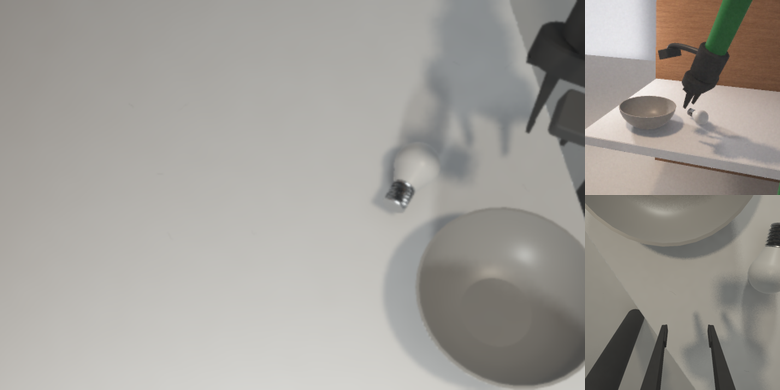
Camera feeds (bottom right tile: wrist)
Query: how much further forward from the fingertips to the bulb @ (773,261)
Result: 8.3 centimeters.
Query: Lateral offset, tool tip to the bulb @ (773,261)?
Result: Right 9.3 centimeters.
